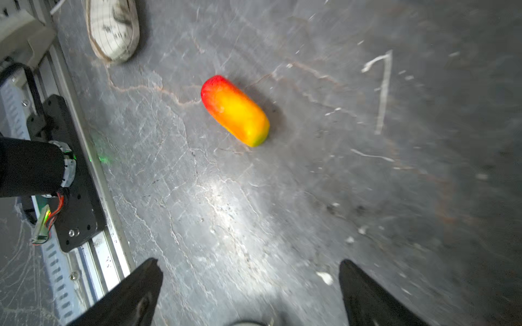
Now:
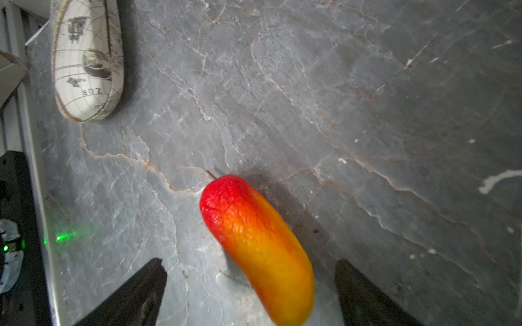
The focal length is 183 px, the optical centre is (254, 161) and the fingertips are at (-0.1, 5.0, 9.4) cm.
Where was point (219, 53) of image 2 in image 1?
[208, 4]
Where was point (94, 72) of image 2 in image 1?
[120, 21]
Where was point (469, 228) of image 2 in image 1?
[357, 92]
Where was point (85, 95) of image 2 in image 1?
[116, 38]
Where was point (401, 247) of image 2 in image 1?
[322, 111]
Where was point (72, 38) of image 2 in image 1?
out of view
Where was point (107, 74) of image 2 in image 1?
[129, 23]
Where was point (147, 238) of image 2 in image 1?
[165, 137]
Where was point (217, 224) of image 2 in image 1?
[212, 100]
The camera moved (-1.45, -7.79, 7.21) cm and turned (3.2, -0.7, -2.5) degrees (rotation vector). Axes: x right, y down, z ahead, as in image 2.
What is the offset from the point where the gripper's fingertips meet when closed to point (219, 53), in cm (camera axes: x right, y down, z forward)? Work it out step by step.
Match in image 1: (208, 4)
Lens distortion: small, but non-square pixels can throw off triangulation
Estimated depth ≈ 15.2 cm
Right of the camera ≈ -2.8 cm
Down from the camera ≈ -8.4 cm
From the fingertips = (right, down, depth) - fingertips = (-2.8, -8.4, 15.2) - (-0.1, 5.0, 9.4) = (-2.7, -13.4, 5.8) cm
Between the fingers? no
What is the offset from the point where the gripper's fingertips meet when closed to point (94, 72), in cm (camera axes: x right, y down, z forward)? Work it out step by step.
Match in image 1: (120, 21)
Lens distortion: small
Without the rotation = (120, 21) rotated by (-3.2, 0.7, 2.5) degrees = (134, 32)
Shift in x = 134 - 94 = 40 px
Pixels from centre = 134 - 254 = -120 px
Depth = (focal length * move right - pixels from centre * move ahead) / shift = (183 * (-1.45) - (-120) * 7.21) / 40 = (-265.35 - (-865.2)) / 40 = 599.85 / 40 = 15.0 cm
Right of the camera ≈ -13.1 cm
Down from the camera ≈ -6.9 cm
From the fingertips = (right, down, depth) - fingertips = (-13.1, -6.9, 15.0) - (-0.1, 5.0, 9.4) = (-13.0, -11.9, 5.6) cm
Between the fingers? no
